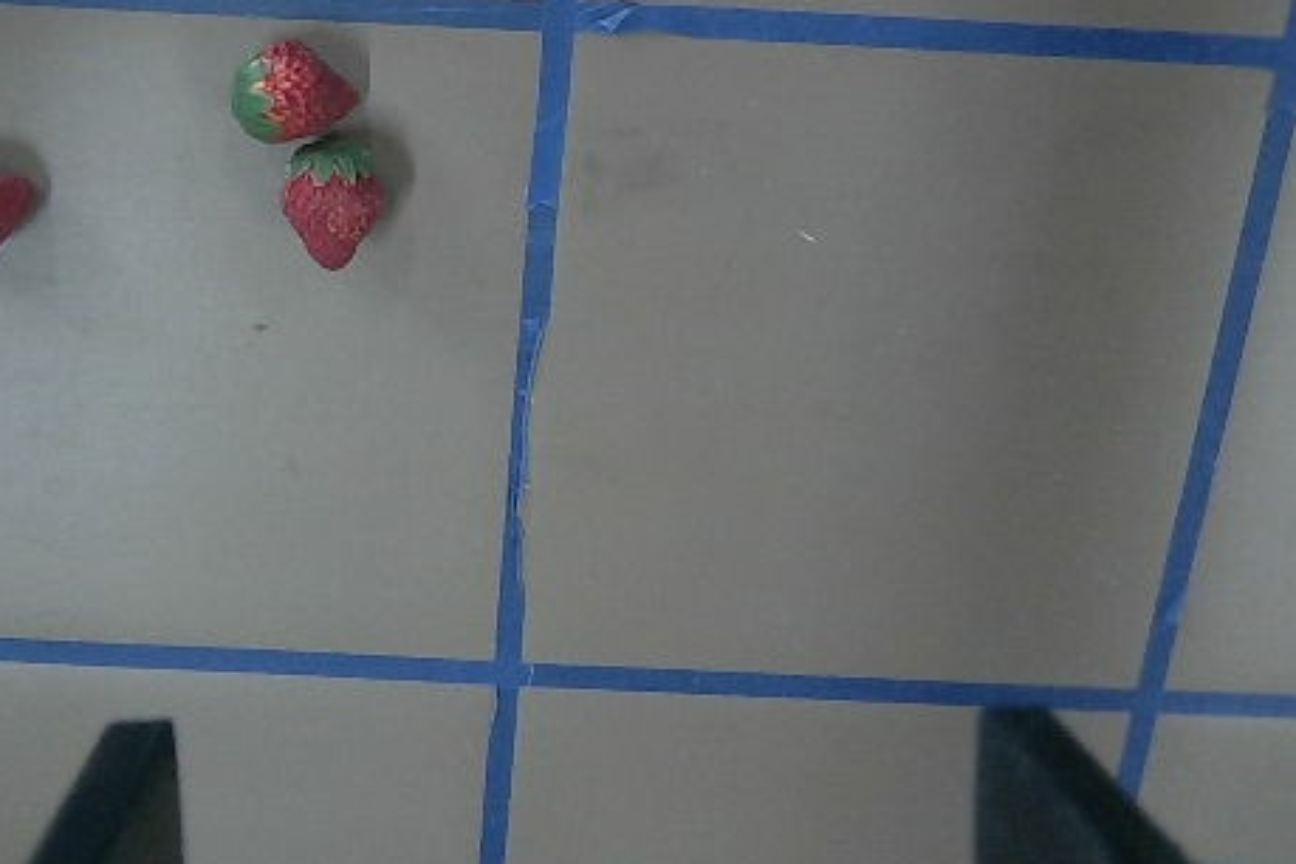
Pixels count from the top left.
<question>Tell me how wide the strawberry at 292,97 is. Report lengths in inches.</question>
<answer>about 1.2in</answer>
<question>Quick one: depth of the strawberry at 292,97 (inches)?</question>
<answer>about 15.5in</answer>
